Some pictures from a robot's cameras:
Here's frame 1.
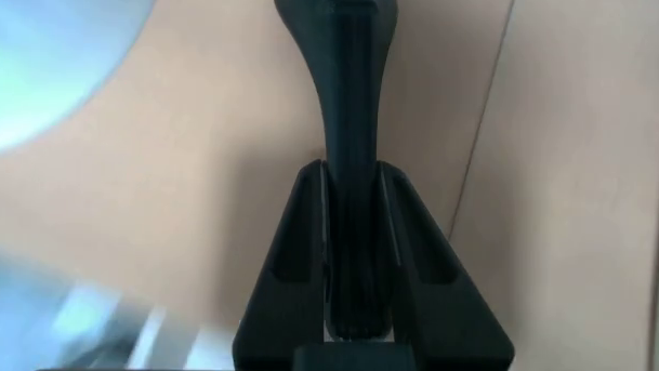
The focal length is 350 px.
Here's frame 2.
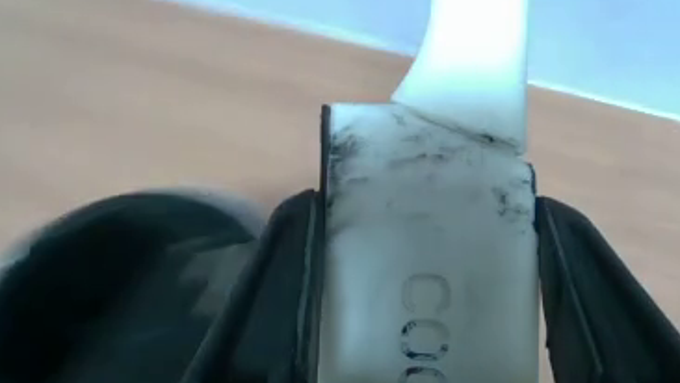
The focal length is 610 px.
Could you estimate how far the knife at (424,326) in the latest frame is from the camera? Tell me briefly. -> I'd say 119 mm.
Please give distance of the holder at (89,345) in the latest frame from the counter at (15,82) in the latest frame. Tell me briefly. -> They're about 593 mm apart.
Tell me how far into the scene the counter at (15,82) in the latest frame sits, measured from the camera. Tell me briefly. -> Roughly 747 mm.
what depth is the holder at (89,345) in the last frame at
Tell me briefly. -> 258 mm, roughly.
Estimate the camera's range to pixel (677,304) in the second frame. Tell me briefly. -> Its depth is about 479 mm.
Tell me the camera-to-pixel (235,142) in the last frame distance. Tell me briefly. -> About 648 mm.
